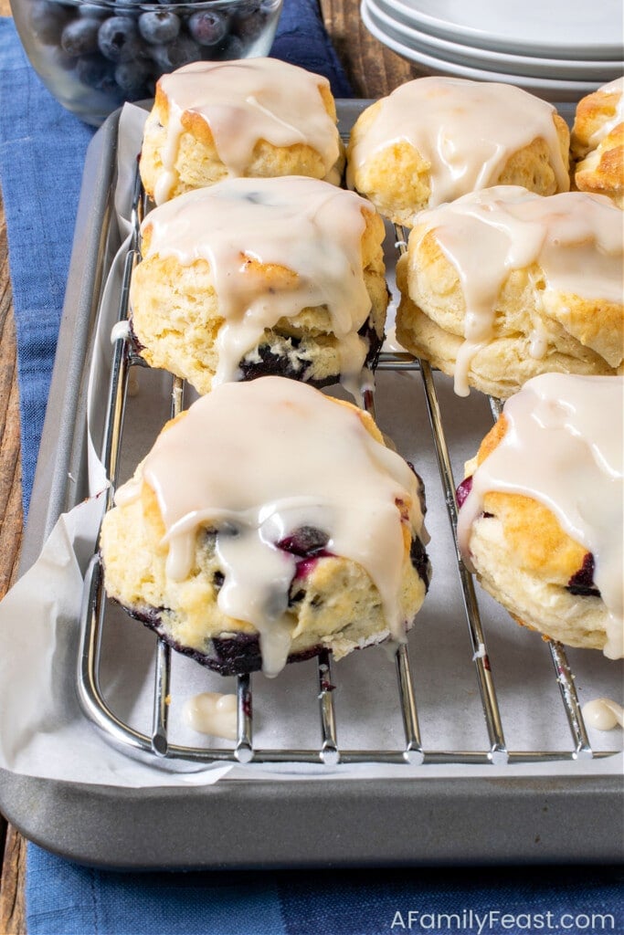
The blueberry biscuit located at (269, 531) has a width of 72 mm.
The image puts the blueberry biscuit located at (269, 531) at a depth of 360 mm.
